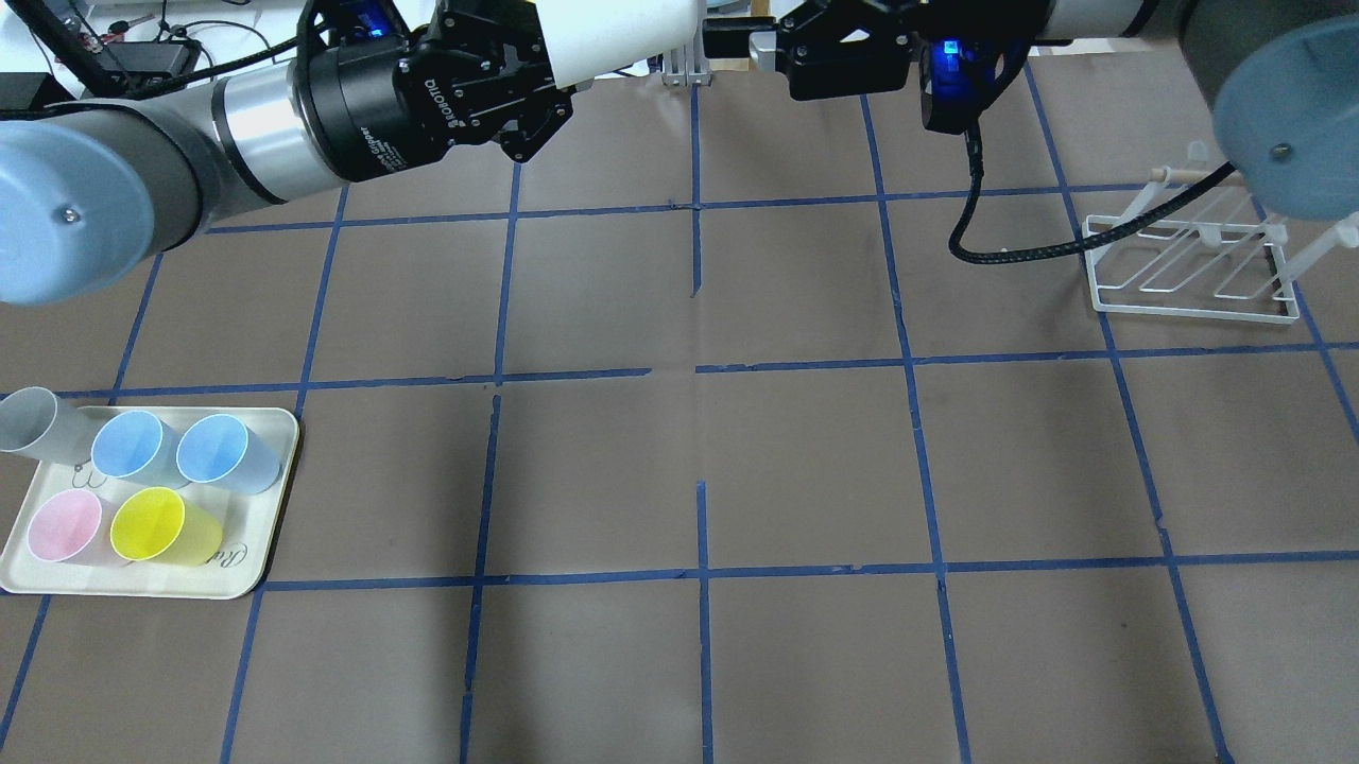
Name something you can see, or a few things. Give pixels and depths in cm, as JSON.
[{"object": "yellow plastic cup", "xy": [152, 524], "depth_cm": 80.7}, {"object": "grey plastic cup", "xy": [35, 423], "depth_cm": 84.1}, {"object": "cream plastic tray", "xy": [165, 504], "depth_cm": 79.5}, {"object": "pink plastic cup", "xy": [67, 525], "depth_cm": 80.0}]
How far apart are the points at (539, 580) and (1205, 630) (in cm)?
67.6
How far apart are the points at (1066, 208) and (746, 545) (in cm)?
59.7
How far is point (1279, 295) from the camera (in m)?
0.871
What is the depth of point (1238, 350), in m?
0.859
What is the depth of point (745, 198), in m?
0.980
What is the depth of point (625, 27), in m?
0.390
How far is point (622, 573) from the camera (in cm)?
79.0
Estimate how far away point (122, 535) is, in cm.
77.4
